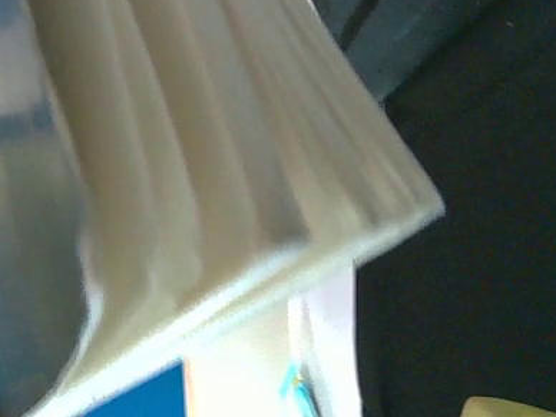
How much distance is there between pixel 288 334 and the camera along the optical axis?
712 mm

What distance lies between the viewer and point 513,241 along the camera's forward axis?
23.3 cm

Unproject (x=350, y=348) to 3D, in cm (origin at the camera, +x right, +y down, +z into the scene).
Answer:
(6.3, 12.6, 50.9)

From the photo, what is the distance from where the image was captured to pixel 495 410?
0.287 feet

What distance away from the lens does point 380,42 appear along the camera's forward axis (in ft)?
0.996

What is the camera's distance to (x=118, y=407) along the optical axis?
65.6 cm

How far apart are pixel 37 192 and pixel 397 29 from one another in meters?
0.257

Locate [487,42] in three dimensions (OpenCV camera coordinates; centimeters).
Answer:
(8.6, -6.9, 24.4)

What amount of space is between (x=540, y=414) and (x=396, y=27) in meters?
0.234

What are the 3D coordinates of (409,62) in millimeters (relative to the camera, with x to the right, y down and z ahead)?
(66, -75, 298)

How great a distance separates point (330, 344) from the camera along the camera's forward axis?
0.555 meters

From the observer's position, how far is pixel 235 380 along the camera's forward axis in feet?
2.287

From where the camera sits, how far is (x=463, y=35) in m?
0.259

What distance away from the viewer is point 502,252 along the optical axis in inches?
9.42
